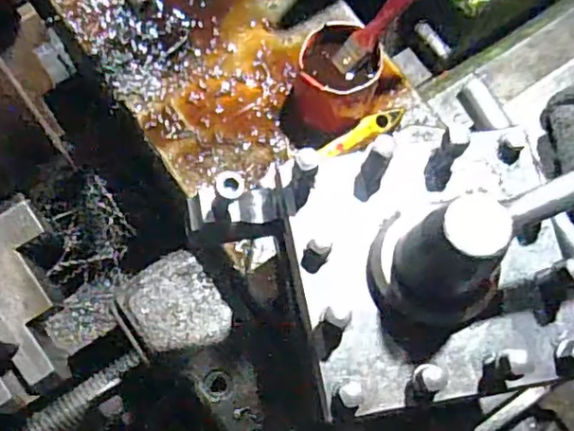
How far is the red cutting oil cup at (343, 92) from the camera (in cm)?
47.7
